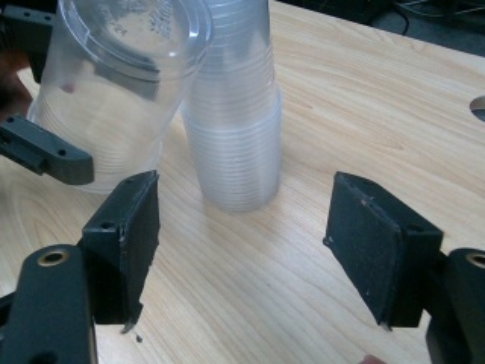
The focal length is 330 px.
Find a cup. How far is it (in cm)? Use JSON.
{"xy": [128, 46], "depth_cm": 10.5}
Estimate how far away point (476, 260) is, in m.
0.066
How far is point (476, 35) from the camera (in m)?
1.441
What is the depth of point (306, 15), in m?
0.494
